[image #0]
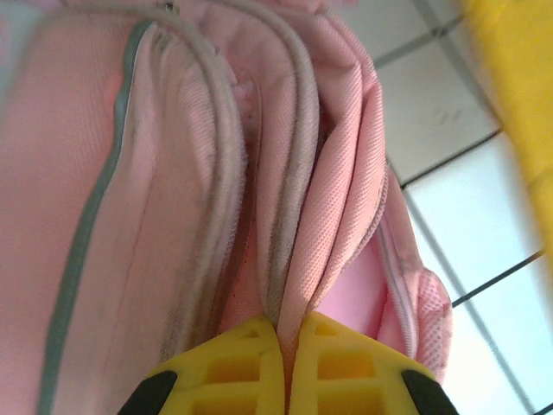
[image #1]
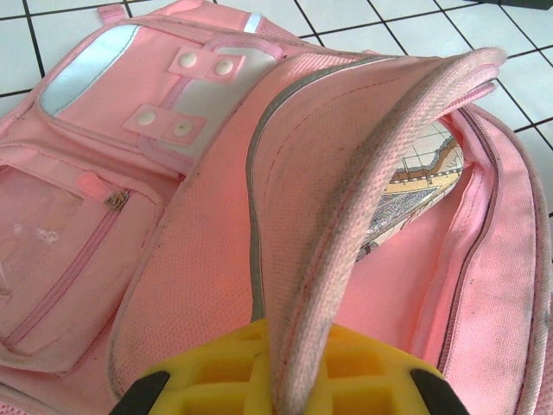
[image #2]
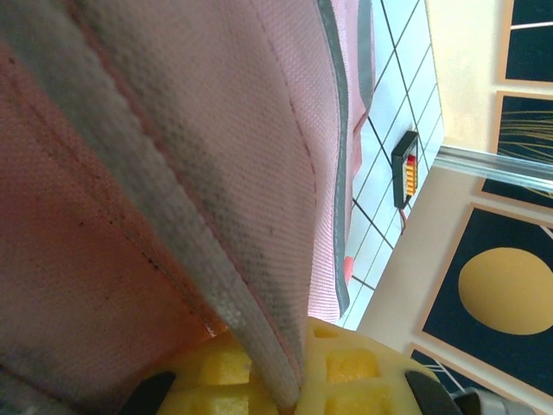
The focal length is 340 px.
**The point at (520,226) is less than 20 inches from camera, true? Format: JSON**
{"value": false}

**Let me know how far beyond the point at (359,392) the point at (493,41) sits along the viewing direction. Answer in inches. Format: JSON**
{"value_in": 17.7}

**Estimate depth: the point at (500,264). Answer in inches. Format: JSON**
{"value_in": 28.6}

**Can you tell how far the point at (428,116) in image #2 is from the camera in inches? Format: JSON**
{"value_in": 26.1}

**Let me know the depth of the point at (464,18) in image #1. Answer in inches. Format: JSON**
{"value_in": 18.3}

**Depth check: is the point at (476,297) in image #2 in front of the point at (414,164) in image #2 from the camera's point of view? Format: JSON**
{"value": false}

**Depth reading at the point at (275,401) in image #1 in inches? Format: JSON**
{"value_in": 2.3}

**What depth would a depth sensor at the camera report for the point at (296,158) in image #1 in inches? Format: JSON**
{"value_in": 3.4}

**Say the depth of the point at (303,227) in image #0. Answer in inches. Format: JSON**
{"value_in": 3.6}

